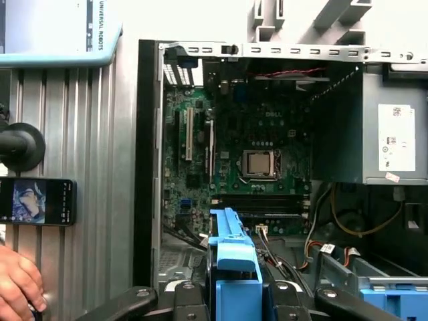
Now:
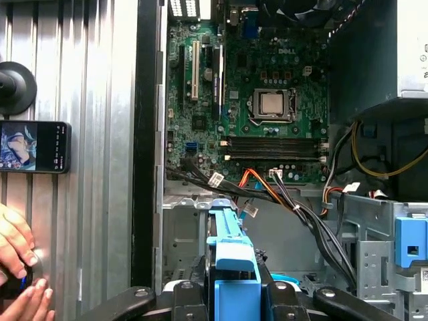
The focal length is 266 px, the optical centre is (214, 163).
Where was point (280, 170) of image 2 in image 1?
[266, 226]
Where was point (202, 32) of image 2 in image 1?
[196, 97]
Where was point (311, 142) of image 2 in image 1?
[294, 198]
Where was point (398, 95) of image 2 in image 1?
[364, 181]
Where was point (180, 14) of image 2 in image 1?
[175, 82]
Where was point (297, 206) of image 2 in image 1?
[280, 263]
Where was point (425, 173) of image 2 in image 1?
[394, 234]
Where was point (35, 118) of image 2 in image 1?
[43, 174]
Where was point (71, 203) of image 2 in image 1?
[77, 252]
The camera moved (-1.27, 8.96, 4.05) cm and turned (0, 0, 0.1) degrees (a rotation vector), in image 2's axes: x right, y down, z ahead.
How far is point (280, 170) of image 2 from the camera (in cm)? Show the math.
Match in image 1: (266, 226)
Lens distortion: small
Without the rotation = (266, 226) rotated by (0, 0, -0.1) degrees = (266, 226)
Shift in y = 226 - 170 = 56 px
Pixels from centre = 226 - 163 = 63 px
Depth = (focal length × move down - pixels from centre × move ahead) / shift = (266 × 8.96 - 63 × 4.05) / 56 = (2383.36 - 255.15) / 56 = 2128.21 / 56 = 38.0 cm
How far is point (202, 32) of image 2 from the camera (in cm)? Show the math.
Match in image 1: (196, 97)
Lens distortion: small
Without the rotation = (196, 97) rotated by (0, 0, -0.1) degrees = (196, 97)
Shift in y = 97 - 32 = 65 px
Pixels from centre = 97 - 163 = -66 px
Depth = (focal length × move down - pixels from centre × move ahead) / shift = (266 × 8.96 - (-66) × 4.05) / 65 = (2383.36 - (-267.3)) / 65 = 2650.66 / 65 = 40.8 cm
